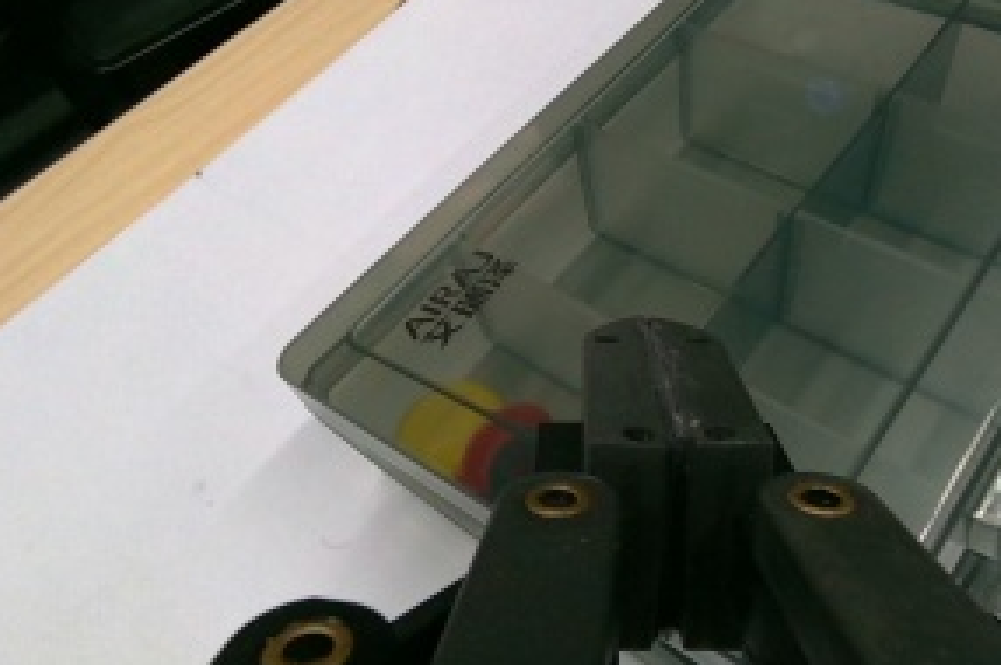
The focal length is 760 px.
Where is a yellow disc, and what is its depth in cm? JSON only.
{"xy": [439, 428], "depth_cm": 15.5}
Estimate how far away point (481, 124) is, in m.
0.27
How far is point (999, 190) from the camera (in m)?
0.19
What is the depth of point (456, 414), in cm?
15.7
